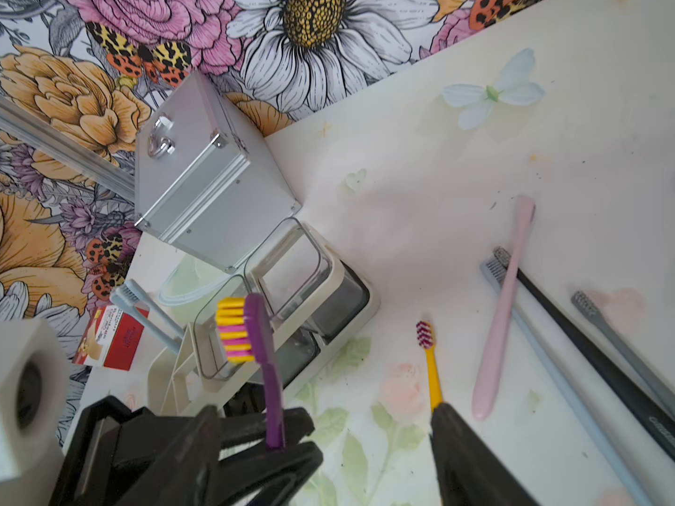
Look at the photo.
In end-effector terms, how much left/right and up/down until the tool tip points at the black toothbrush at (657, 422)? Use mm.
right 211 millimeters / down 100 millimeters
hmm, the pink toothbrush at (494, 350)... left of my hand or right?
right
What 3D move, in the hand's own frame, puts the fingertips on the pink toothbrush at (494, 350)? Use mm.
right 143 millimeters / down 113 millimeters / forward 139 millimeters
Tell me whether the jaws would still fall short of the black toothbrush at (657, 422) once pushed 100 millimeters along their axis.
no
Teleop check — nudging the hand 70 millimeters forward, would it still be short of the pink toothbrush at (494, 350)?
yes
